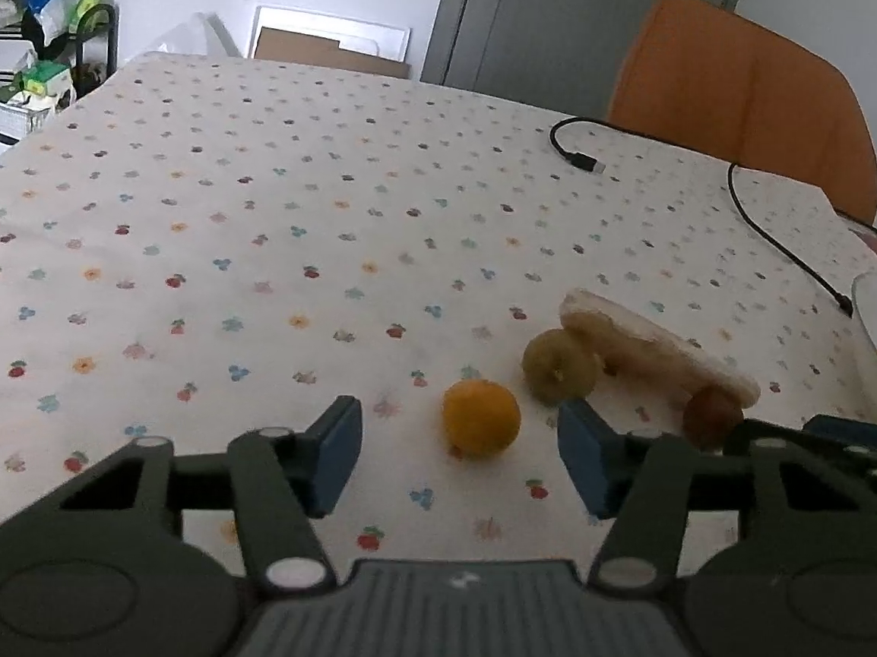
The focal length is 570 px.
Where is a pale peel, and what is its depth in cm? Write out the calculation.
Location: (627, 341)
Endpoints: (646, 378), (670, 331)
Size in the image = √((670 - 646)² + (378 - 331)²) = 53 px
Real size ≈ 2.0 cm
Depth = focal length × real size / size in the image = 570 × 2.0 / 53 = 21.5 cm
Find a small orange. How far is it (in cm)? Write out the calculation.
Location: (479, 409)
Endpoints: (442, 418), (520, 418)
Size in the image = 520 - 442 = 78 px
Real size ≈ 2.5 cm
Depth = focal length × real size / size in the image = 570 × 2.5 / 78 = 18.3 cm
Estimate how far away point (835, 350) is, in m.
0.294
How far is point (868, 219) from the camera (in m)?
0.691
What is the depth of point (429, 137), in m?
0.377
